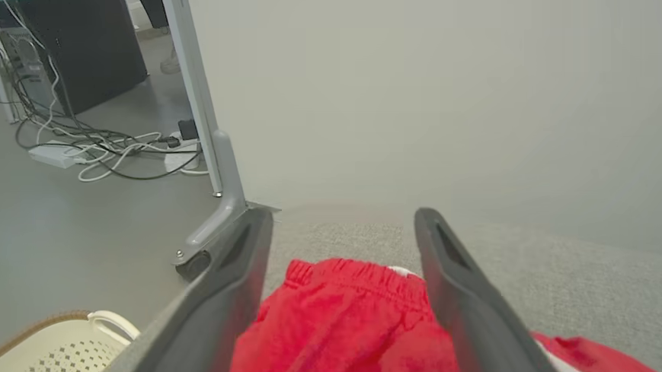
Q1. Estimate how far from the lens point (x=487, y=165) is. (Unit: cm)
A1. 53.5 centimetres

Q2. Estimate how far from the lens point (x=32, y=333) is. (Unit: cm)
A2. 50.0 centimetres

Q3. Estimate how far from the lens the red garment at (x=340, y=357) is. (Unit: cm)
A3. 14.1 centimetres

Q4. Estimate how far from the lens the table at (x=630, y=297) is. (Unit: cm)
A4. 21.1 centimetres

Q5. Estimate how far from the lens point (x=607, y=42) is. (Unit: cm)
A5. 39.4 centimetres

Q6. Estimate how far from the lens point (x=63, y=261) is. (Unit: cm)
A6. 84.6 centimetres

